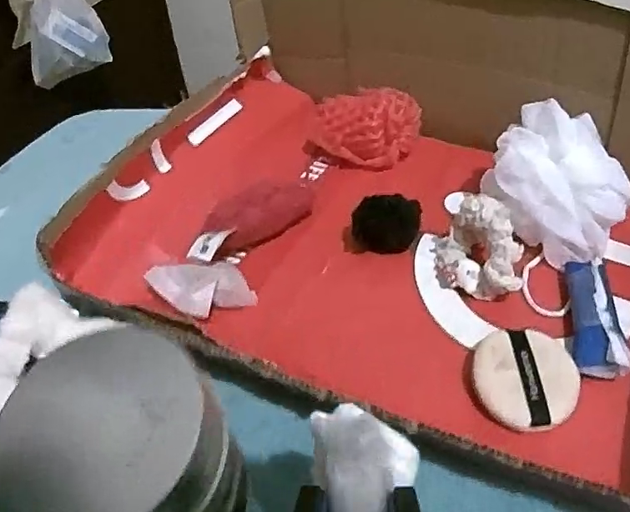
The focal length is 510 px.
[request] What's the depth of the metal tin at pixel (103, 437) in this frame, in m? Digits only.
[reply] 0.094
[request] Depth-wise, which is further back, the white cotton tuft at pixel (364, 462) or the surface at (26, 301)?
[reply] surface at (26, 301)
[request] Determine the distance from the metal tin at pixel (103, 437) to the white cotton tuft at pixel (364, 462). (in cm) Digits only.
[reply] 6.0
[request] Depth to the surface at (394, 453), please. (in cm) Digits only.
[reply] 11.6
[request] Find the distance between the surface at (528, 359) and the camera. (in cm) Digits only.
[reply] 22.2
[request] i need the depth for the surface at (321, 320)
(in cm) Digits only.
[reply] 26.8
